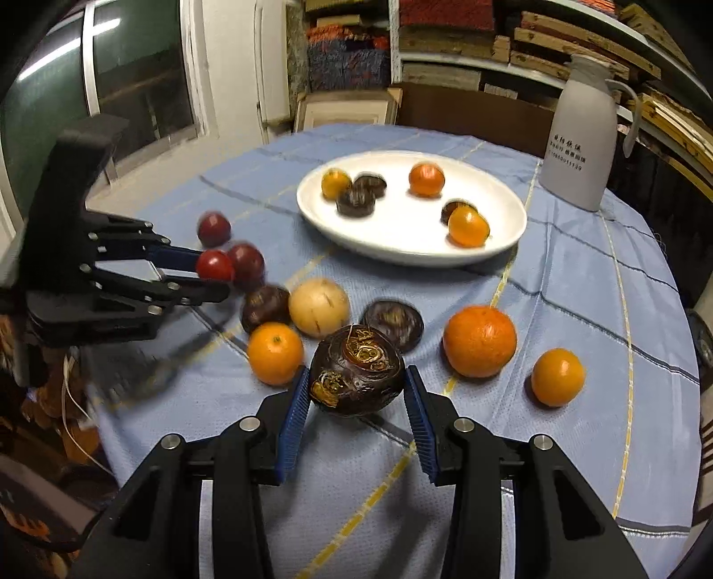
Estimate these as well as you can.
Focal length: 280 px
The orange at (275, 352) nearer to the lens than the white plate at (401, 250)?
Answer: Yes.
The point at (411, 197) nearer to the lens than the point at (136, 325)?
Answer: No.
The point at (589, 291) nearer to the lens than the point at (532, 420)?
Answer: No.
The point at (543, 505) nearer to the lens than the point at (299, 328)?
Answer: Yes.
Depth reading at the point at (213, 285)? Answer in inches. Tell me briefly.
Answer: The depth is 6.8 in.
